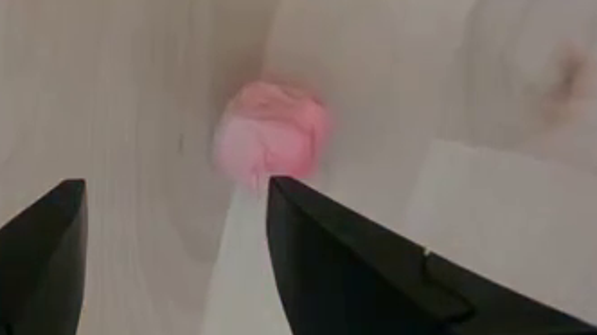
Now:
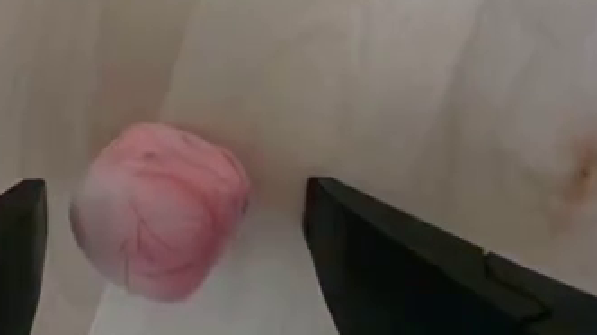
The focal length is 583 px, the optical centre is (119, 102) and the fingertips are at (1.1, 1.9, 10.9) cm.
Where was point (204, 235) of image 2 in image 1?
[305, 153]
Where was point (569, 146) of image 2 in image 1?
[556, 64]
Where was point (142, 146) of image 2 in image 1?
[257, 99]
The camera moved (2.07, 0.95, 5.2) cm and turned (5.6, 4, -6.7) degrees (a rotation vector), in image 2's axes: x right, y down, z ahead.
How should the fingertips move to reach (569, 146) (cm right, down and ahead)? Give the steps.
Match in image 1: (556, 64)
Lens distortion: small
With the camera's turn undone = (556, 64) rotated by (-5.6, -4, 6.7) degrees = (495, 168)
Shift in x = 495 − 569 = -74 px
Pixels from centre = 495 − 119 = 376 px
Depth = (focal length × move right − pixels from centre × move ahead) ÷ shift = (583 × 2.07 − 376 × 5.2) ÷ (-74) = (1206.81 − 1955.2) ÷ (-74) = -748.39 ÷ (-74) = 10.1 cm
Right of the camera = (x − centre x) × depth ÷ focal length = (569 − 119) × 10.1 ÷ 583 = 7.8 cm
Down from the camera = (y − centre y) × depth ÷ focal length = (146 − 102) × 10.1 ÷ 583 = 0.8 cm
Offset = (right, down, depth) − fingertips = (7.8, 0.8, 10.1) − (1.1, 1.9, 10.9) = (6.7, -1.1, -0.8) cm
Between the fingers? no
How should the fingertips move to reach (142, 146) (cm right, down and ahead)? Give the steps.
Match in image 1: (257, 99)
Lens distortion: small
With the camera's turn undone = (257, 99) rotated by (-5.6, -4, 6.7) degrees = (211, 169)
Shift in x = 211 − 142 = 69 px
Pixels from centre = 211 − 119 = 92 px
Depth = (focal length × move right − pixels from centre × move ahead) ÷ shift = (583 × 2.07 − 92 × 5.2) ÷ 69 = (1206.81 − 478.4) ÷ 69 = 728.41 ÷ 69 = 10.6 cm
Right of the camera = (x − centre x) × depth ÷ focal length = (142 − 119) × 10.6 ÷ 583 = 0.4 cm
Down from the camera = (y − centre y) × depth ÷ focal length = (146 − 102) × 10.6 ÷ 583 = 0.8 cm
Offset = (right, down, depth) − fingertips = (0.4, 0.8, 10.6) − (1.1, 1.9, 10.9) = (-0.7, -1.1, -0.3) cm
Between the fingers? maybe
